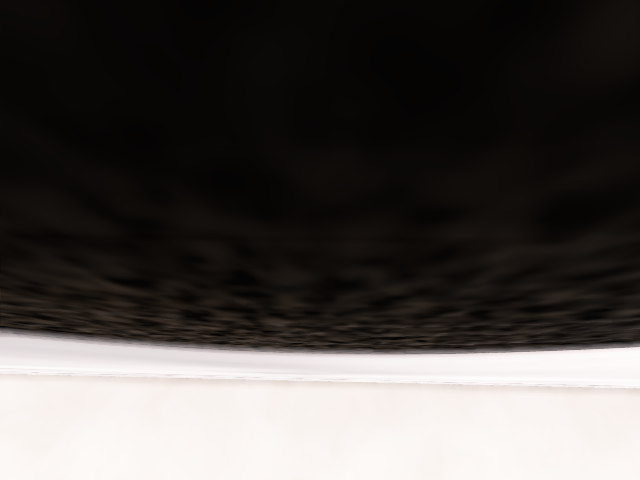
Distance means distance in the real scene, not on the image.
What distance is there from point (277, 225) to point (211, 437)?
4.849ft

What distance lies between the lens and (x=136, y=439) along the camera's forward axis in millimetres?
1243

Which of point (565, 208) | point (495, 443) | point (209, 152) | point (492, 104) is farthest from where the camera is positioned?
point (495, 443)

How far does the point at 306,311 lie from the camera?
1.688 ft

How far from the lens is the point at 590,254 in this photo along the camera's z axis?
26.9cm

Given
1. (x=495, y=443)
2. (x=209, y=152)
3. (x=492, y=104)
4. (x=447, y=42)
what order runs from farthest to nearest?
1. (x=495, y=443)
2. (x=209, y=152)
3. (x=492, y=104)
4. (x=447, y=42)

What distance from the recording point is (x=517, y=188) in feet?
0.596

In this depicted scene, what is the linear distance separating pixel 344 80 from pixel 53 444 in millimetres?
2003

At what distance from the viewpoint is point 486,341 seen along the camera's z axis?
817mm

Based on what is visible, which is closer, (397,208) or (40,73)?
(40,73)

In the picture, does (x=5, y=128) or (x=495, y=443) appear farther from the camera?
(x=495, y=443)

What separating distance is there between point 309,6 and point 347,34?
17mm

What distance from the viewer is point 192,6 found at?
96 mm

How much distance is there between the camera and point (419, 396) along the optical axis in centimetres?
131.4

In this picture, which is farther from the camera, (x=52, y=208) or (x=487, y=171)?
(x=52, y=208)

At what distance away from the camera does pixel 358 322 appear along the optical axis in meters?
0.599

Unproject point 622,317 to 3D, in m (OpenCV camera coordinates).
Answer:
(0.591, 0.151, 0.505)

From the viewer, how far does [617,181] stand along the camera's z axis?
0.569ft

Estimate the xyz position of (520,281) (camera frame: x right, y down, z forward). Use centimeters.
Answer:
(26.6, 5.5, 34.3)

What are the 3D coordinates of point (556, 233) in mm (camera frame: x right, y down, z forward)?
(214, -6, 234)

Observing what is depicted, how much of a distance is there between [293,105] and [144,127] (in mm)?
85

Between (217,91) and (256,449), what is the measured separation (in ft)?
5.065

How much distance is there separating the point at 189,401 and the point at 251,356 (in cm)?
166.3
